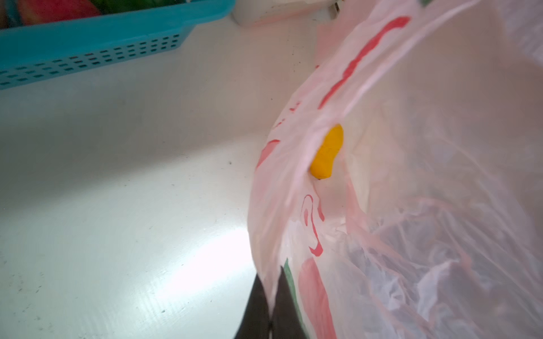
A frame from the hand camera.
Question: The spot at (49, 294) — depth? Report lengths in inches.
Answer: The depth is 6.9 in.

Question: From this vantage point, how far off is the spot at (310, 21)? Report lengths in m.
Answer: Maybe 0.321 m.

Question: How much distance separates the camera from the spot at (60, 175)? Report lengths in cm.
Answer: 18.0 cm or so.

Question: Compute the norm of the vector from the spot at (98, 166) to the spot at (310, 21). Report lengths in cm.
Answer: I get 36.0 cm.

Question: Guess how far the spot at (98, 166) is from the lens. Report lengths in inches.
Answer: About 7.6 in.

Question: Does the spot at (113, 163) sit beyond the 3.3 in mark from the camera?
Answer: Yep.

